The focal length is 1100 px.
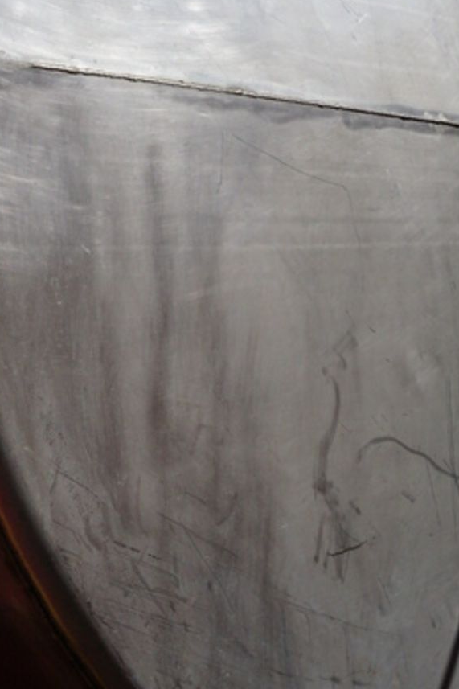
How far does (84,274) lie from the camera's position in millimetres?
1028

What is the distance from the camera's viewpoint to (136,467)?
1085 millimetres

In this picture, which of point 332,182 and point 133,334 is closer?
point 133,334

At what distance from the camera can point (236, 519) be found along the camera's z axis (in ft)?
3.89

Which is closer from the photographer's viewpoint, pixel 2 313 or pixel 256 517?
pixel 2 313

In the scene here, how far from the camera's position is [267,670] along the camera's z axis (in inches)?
48.5

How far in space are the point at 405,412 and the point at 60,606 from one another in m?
0.56

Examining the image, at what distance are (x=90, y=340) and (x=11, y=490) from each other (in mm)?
151

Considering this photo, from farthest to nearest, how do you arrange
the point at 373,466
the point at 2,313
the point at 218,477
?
the point at 373,466
the point at 218,477
the point at 2,313

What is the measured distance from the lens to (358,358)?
134 centimetres

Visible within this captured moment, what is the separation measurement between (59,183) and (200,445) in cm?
31

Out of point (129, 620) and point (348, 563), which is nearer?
point (129, 620)

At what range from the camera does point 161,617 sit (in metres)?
1.11

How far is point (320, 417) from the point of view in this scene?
1286mm

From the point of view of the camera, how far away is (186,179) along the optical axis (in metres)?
1.11

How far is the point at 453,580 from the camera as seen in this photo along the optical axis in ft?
5.00

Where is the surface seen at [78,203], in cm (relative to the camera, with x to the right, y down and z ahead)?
(-14, -13, 102)

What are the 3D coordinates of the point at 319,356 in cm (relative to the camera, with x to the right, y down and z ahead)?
(10, 1, 128)

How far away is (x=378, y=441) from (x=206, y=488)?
304 millimetres

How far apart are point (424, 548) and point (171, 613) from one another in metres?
0.46

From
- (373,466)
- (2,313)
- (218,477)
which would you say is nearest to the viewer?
(2,313)

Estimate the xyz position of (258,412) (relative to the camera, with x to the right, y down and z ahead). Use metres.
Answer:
(0.03, 0.07, 1.20)

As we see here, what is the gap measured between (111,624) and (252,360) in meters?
0.30
